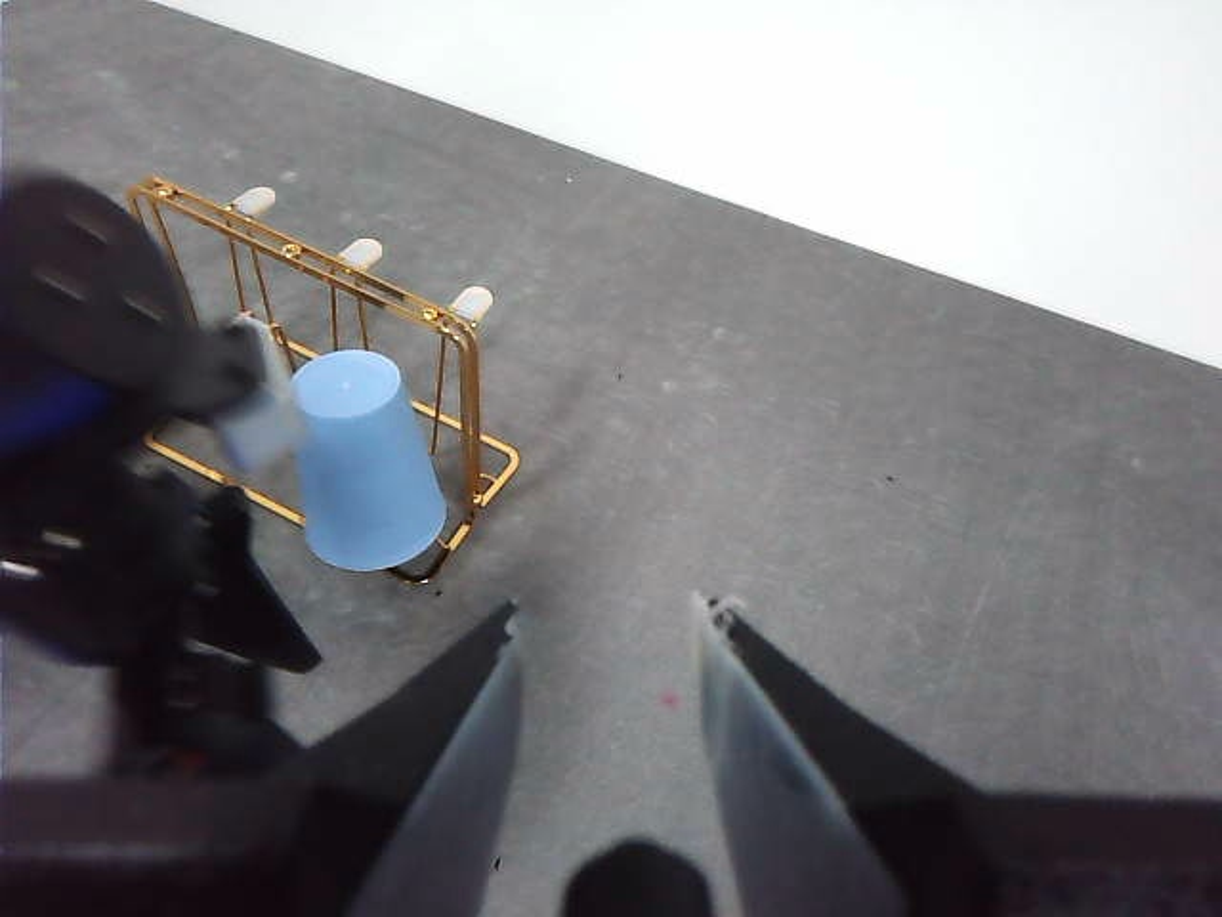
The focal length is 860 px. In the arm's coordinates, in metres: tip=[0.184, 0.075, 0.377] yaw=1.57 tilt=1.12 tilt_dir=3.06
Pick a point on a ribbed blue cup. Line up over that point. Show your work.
Ribbed blue cup: pixel (367, 465)
Where the gripper would land: below the picture
Offset right in the picture ≈ -0.096 m
Offset up in the picture ≈ 0.228 m
Picture right, in the arm's axes = (cos(yaw), sin(yaw)) = (cos(1.57), sin(1.57)) = (0.001, 1.000)
Picture up, in the arm's axes = (-sin(yaw), cos(yaw)) = (-1.000, 0.001)
Move = offset right × picture right + offset up × picture up = -0.096 × (0.001, 1.000) + 0.228 × (-1.000, 0.001) = (-0.228, -0.096) m
Target = tip + move = (0.184, 0.075) + (-0.228, -0.096) = (-0.044, -0.021) m
Distance to move = √((-0.228)² + (-0.096)²) = 0.247 m
Lined up before moving (within 0.02 m)? 0.247 ≥ 0.02, so no
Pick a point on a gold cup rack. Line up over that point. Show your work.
Gold cup rack: pixel (291, 253)
Where the gripper would land: below the picture
Offset right in the picture ≈ -0.152 m
Offset up in the picture ≈ 0.323 m
Picture right, in the arm's axes = (cos(yaw), sin(yaw)) = (cos(1.57), sin(1.57)) = (0.001, 1.000)
Picture up, in the arm's axes = (-sin(yaw), cos(yaw)) = (-1.000, 0.001)
Move = offset right × picture right + offset up × picture up = -0.152 × (0.001, 1.000) + 0.323 × (-1.000, 0.001) = (-0.323, -0.152) m
Target = tip + move = (0.184, 0.075) + (-0.323, -0.152) = (-0.139, -0.077) m
Distance to move = √((-0.323)² + (-0.152)²) = 0.357 m
Lined up before moving (within 0.02 m)? 0.357 ≥ 0.02, so no
